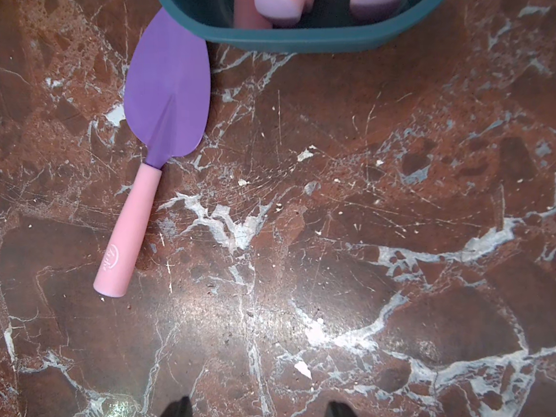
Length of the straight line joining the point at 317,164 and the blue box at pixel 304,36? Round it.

9 cm

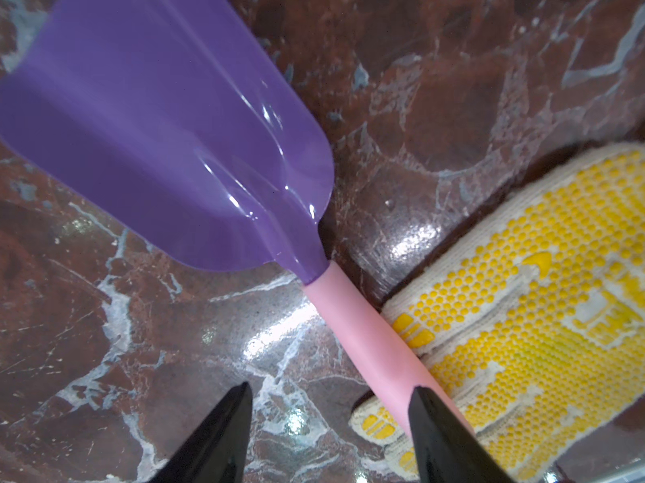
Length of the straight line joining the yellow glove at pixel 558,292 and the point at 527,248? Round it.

2 cm

